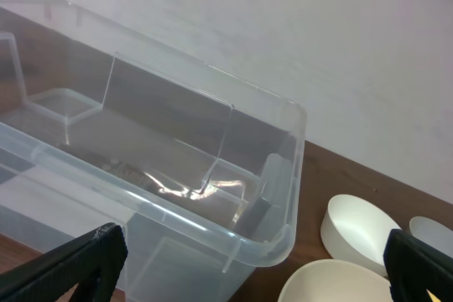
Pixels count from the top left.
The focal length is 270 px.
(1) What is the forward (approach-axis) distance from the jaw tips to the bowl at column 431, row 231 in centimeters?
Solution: 25.4
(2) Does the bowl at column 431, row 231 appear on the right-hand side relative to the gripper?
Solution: yep
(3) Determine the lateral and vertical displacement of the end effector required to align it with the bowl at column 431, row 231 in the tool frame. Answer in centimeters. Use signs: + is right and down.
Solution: [27.5, 21.4]
